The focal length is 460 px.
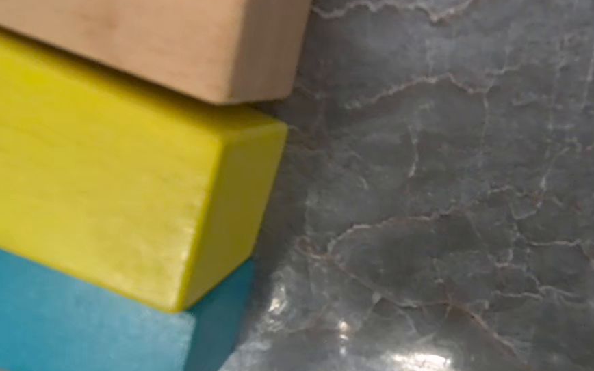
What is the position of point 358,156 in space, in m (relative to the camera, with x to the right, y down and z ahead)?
(0.014, -0.006, 0.100)

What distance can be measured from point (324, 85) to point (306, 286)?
42 millimetres

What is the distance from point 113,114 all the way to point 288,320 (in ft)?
0.182

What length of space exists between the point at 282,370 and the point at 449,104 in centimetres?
7.1

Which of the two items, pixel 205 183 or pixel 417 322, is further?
pixel 417 322

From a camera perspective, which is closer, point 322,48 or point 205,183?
point 205,183

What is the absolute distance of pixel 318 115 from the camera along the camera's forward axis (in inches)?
3.97

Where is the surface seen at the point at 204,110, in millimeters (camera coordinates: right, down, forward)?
(-13, -11, 84)

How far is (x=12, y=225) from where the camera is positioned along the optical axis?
0.287 ft

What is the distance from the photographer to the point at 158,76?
0.252 feet

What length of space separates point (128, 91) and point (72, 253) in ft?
0.084

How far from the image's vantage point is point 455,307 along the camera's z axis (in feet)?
0.323

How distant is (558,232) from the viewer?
0.292 ft

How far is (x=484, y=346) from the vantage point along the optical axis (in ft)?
0.322

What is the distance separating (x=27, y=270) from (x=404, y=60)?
75 mm

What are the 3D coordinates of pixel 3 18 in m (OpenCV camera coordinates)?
(-0.038, -0.021, 0.082)

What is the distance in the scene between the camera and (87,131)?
81mm

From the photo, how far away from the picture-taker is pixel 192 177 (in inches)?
3.04

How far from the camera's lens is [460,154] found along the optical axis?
0.306 feet

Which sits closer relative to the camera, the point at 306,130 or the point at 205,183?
the point at 205,183

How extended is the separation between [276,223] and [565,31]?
7.1cm
